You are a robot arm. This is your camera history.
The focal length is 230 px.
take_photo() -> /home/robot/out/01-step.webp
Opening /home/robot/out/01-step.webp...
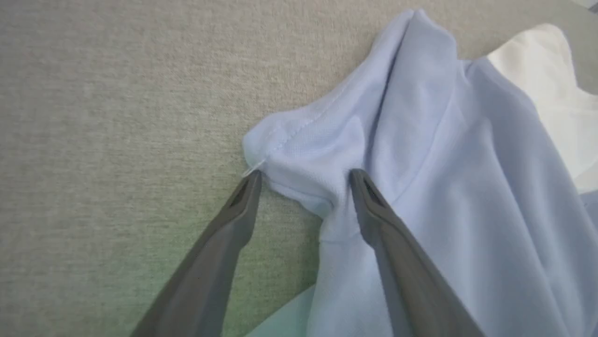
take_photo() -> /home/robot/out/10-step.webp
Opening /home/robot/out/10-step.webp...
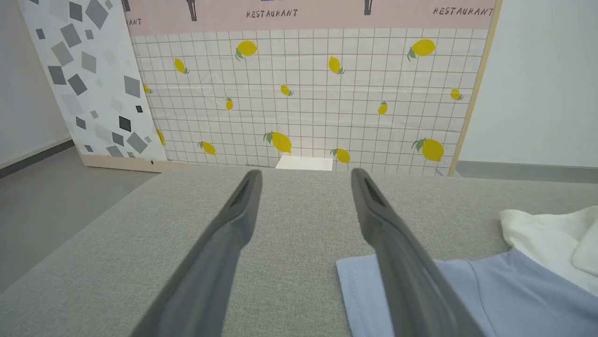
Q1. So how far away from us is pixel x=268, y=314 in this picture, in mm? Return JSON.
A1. {"result_mm": 191}

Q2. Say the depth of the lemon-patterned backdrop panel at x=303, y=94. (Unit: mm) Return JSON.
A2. {"result_mm": 835}

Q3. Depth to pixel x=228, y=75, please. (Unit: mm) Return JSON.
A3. {"result_mm": 850}

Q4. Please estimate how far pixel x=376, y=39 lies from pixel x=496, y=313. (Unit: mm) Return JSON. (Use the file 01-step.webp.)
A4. {"result_mm": 169}

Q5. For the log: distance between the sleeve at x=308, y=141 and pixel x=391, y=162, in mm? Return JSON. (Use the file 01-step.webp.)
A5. {"result_mm": 46}

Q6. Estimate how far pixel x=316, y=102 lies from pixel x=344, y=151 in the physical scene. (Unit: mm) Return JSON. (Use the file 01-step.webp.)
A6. {"result_mm": 30}

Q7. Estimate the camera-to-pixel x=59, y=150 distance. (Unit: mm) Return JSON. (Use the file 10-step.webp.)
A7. {"result_mm": 1374}

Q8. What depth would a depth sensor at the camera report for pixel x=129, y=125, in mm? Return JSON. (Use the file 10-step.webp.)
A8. {"result_mm": 1027}

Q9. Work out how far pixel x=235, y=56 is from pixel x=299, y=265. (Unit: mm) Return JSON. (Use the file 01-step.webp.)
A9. {"result_mm": 110}

